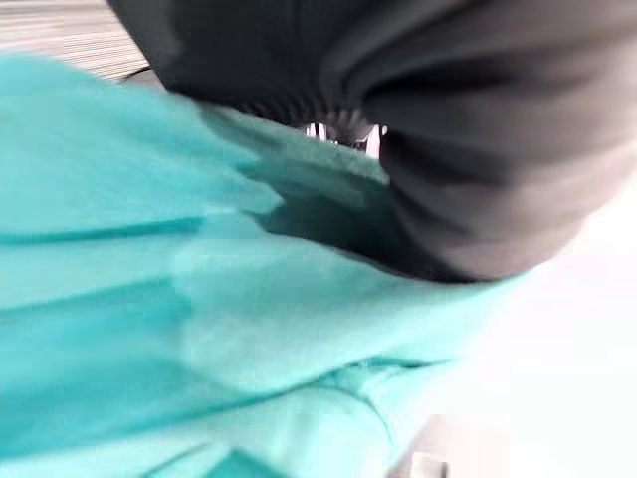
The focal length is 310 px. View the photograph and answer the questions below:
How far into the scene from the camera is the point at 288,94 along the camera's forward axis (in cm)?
7.0

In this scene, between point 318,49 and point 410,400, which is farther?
point 410,400

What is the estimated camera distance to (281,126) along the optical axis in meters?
0.08

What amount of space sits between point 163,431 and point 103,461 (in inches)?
0.49

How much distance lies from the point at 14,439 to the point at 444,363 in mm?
102

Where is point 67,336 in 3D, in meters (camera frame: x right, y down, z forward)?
(-0.062, 0.019, 0.074)

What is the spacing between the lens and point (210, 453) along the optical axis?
71 mm

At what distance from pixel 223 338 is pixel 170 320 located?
0.01m

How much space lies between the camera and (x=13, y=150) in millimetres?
75

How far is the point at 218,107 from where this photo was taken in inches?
3.09

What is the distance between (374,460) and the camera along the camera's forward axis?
78mm

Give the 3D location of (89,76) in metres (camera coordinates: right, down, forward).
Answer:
(-0.062, -0.047, 0.080)

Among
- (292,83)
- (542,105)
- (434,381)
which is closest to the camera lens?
(542,105)

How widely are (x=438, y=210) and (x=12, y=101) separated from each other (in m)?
0.11

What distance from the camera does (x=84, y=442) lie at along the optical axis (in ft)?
0.23

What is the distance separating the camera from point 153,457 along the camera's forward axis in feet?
0.23

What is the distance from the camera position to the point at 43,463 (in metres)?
0.07

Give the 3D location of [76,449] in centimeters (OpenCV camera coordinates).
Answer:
(-5.5, 4.2, 6.7)

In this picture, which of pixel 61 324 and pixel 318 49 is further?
pixel 61 324

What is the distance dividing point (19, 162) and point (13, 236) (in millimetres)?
18

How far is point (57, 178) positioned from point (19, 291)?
0.094 feet

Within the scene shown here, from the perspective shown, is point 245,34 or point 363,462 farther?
point 363,462

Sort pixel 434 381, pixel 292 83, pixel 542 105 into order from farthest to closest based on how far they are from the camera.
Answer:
pixel 434 381 → pixel 292 83 → pixel 542 105
